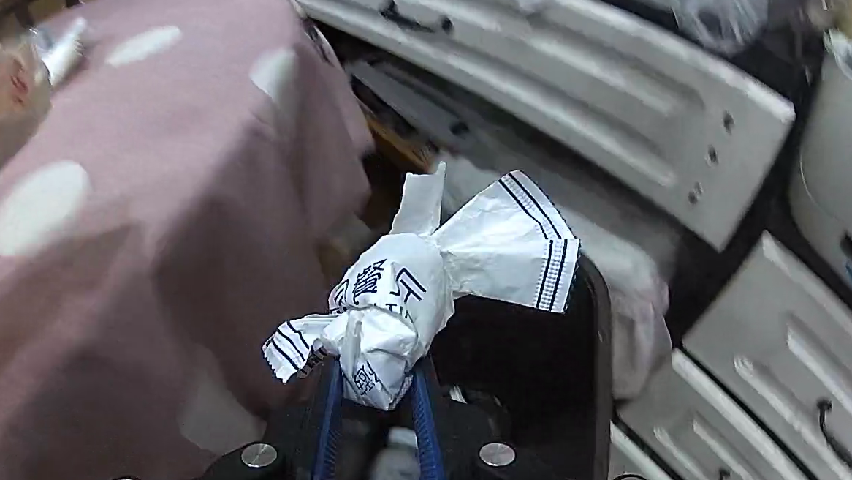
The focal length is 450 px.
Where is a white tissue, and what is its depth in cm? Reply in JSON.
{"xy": [505, 246], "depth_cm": 12.6}
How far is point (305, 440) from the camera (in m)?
0.084
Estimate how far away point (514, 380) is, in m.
0.473
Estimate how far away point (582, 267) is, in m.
0.335
